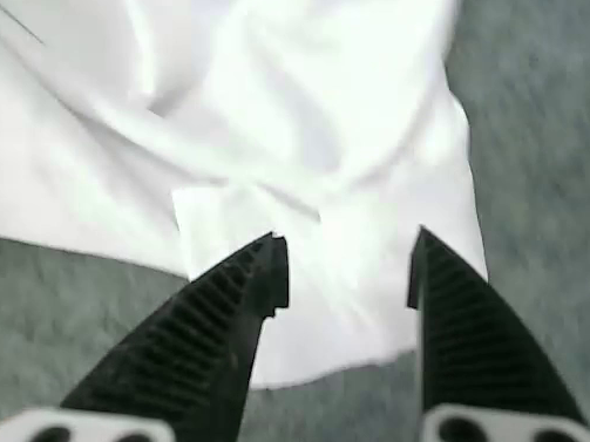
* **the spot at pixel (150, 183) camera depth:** 8.5 in
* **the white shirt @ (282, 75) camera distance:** 7.9 in
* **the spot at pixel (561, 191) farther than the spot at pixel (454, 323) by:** 4.8 in
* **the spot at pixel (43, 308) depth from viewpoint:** 9.2 in
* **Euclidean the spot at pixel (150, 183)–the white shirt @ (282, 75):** 2.7 in
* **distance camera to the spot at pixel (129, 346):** 3.8 in
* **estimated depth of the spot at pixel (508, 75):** 8.0 in
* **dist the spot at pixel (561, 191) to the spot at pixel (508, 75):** 2.2 in
